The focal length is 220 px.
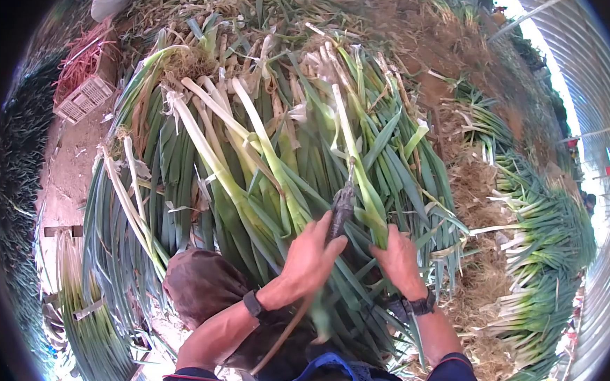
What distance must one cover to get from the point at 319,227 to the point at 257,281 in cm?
24.4

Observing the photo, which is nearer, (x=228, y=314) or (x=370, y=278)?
(x=228, y=314)

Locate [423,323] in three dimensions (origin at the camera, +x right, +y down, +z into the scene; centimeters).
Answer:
(22.8, 26.0, 31.2)

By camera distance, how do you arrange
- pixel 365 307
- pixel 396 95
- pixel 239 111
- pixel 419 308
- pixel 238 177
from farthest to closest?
pixel 396 95
pixel 239 111
pixel 238 177
pixel 365 307
pixel 419 308

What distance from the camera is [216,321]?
278 millimetres

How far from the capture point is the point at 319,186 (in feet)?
1.822

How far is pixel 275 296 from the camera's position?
294 millimetres

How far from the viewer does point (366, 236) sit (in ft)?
1.746

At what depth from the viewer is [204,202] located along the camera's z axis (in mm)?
497

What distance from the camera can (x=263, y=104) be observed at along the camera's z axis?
59.8 cm

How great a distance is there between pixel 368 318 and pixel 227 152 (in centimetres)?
54.8

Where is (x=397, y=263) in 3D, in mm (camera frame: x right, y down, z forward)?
(172, 135, 358)

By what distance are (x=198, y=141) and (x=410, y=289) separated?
0.555 metres

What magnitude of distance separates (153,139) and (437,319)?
2.480 feet

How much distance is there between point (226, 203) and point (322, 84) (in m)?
0.463

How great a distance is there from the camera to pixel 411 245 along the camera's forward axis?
37.7cm

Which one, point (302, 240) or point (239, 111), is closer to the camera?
point (302, 240)

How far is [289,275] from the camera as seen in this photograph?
0.316 meters

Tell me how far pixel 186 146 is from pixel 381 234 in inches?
20.01

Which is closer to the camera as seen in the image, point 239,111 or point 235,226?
point 235,226

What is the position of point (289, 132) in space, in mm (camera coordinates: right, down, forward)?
(-42, -159, 574)

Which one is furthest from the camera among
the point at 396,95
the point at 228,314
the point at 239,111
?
the point at 396,95

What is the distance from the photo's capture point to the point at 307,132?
57.3 centimetres
